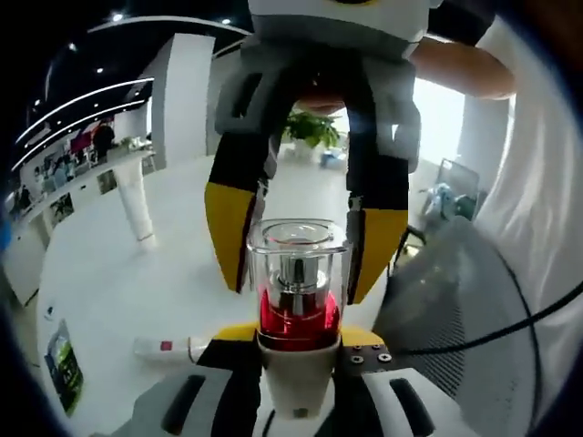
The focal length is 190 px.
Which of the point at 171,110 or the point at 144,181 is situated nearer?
the point at 144,181

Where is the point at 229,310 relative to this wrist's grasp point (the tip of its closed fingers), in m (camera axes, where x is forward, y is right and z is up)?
(0.112, -0.094, -0.049)

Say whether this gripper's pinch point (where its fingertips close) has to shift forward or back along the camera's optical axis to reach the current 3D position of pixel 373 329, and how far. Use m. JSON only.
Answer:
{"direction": "forward", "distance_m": 0.102}

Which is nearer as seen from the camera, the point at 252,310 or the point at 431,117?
the point at 252,310

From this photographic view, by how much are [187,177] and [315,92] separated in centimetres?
78.6

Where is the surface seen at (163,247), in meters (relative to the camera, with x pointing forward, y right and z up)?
(0.323, -0.281, -0.019)

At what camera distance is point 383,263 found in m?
0.07

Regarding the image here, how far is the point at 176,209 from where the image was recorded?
1.483 feet

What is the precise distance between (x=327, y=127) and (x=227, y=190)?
1074 millimetres

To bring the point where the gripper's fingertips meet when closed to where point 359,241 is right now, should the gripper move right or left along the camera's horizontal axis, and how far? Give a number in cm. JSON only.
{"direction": "right", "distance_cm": 2.6}

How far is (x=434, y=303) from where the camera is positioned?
18.2 cm

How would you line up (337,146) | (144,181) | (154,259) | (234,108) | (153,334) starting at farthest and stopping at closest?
1. (337,146)
2. (144,181)
3. (154,259)
4. (153,334)
5. (234,108)

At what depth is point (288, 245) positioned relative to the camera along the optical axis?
67mm

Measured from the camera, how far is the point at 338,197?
0.60 metres

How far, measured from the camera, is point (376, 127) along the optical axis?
0.213 feet

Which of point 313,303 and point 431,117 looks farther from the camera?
point 431,117

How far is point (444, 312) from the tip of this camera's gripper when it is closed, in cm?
17.4

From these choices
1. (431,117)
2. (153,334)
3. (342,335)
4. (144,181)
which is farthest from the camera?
(431,117)

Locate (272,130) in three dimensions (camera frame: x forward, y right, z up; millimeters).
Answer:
(71, -12, 45)

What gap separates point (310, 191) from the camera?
0.62 meters

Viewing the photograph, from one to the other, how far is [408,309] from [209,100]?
3704 millimetres

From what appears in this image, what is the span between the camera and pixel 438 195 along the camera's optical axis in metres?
1.14

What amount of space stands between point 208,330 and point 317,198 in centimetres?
47.5

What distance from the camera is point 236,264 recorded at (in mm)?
76

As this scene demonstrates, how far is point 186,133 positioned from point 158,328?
8.938ft

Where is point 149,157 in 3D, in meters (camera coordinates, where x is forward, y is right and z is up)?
(1.699, -1.879, 0.998)

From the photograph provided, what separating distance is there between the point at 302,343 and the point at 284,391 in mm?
54
